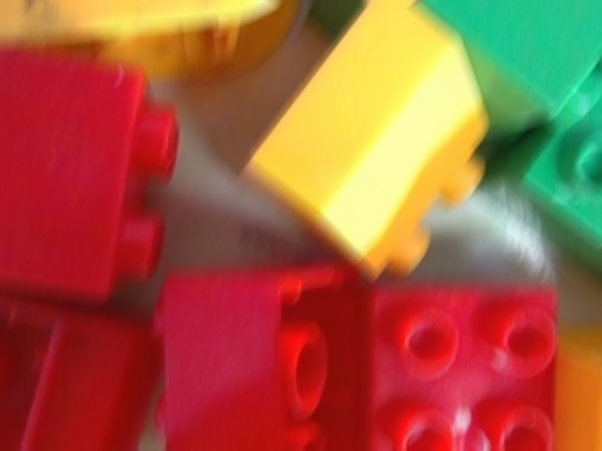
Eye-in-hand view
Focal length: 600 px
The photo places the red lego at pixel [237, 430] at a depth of 7.7 centimeters.
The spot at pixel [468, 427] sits 9.9 centimeters from the camera.
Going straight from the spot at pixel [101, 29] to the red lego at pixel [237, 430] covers 5.7 centimeters.
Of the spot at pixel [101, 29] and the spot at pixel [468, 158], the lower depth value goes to the spot at pixel [101, 29].
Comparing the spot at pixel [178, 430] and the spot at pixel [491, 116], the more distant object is the spot at pixel [491, 116].
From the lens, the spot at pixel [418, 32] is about 8.7 centimeters away.
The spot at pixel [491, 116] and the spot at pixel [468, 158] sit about 1.0 centimeters from each other.
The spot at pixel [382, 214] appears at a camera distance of 9.4 centimeters.
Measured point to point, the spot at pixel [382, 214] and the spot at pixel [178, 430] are 4.4 centimeters apart.
